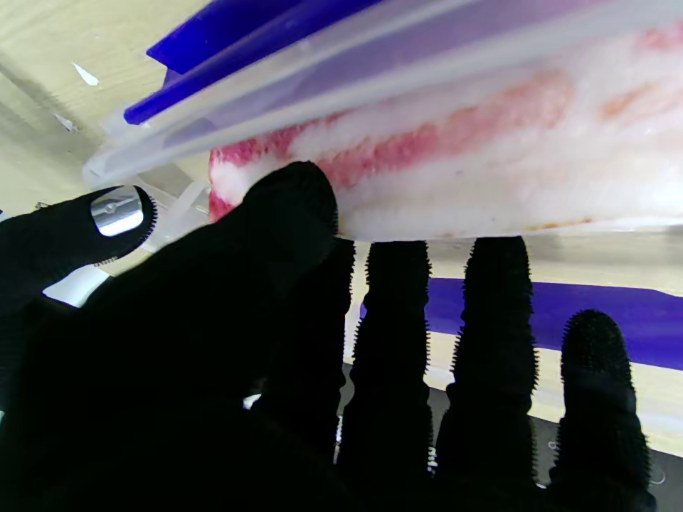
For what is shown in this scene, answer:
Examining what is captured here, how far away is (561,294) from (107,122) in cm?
27.7

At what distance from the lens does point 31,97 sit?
0.817 feet

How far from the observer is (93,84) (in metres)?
0.209

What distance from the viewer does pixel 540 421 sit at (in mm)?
453

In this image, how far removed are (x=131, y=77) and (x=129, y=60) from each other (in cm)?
1.2

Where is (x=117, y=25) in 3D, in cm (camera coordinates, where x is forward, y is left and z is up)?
(16.6, 9.6, 9.9)

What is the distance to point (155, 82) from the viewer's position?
0.187 metres

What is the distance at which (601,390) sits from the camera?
0.346 ft

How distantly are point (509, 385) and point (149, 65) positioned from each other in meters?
0.196

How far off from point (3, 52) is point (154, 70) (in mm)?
113

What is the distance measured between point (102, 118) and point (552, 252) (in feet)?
0.861

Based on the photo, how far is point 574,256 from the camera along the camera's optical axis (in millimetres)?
175

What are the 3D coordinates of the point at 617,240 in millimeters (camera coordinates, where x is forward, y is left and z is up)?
(157, -112, 6)

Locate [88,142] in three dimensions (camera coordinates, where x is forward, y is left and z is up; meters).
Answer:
(0.270, 0.175, 0.079)

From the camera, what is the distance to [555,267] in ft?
0.616

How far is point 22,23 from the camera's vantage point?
0.624 feet

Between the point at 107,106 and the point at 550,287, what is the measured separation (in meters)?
0.263

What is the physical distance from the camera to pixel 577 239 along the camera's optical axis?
6.50 inches
